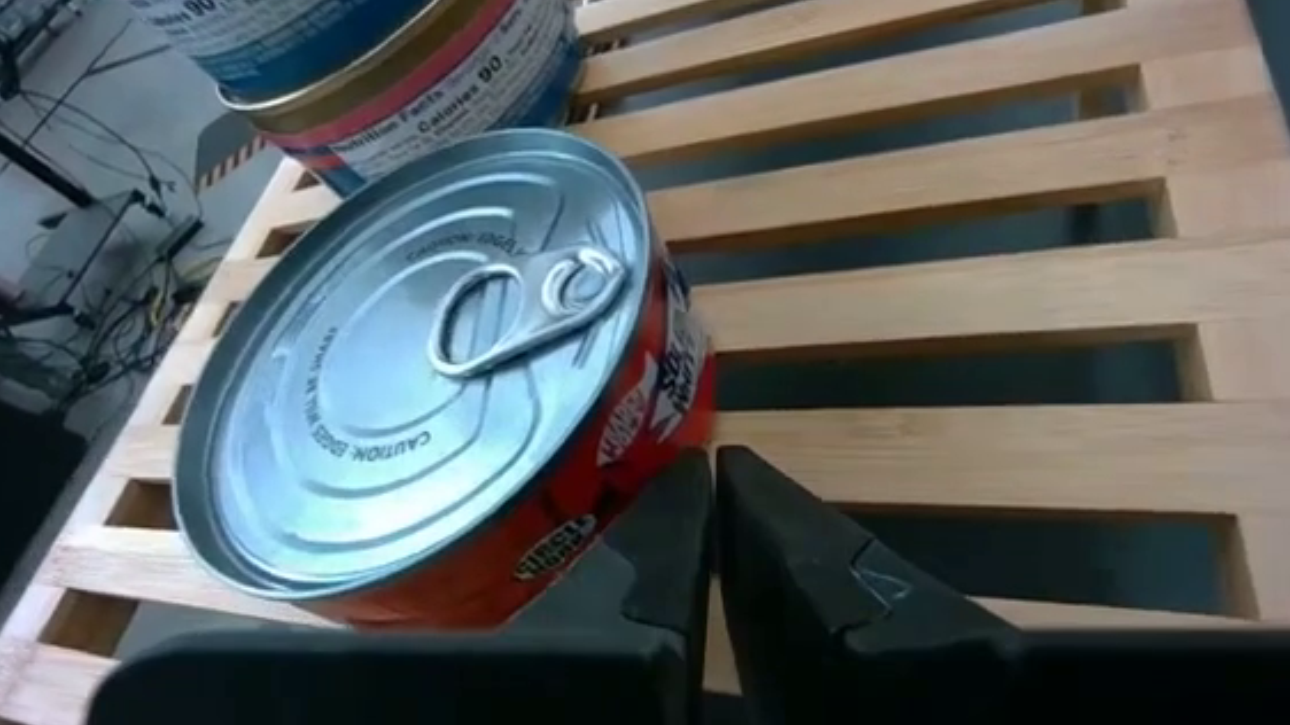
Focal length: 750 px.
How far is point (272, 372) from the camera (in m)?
0.132
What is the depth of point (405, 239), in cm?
13.7
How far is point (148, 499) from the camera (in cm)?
18.0
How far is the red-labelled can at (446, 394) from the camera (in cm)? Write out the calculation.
Physical size ≈ 7.8 cm
Edge pixels: (239, 588), (645, 209)
Size in the image = √((645 − 239)² + (588 − 209)²) = 555 px
Depth = focal length × physical size ÷ size in the image = 750 × 7.8 ÷ 555 = 10.5 cm
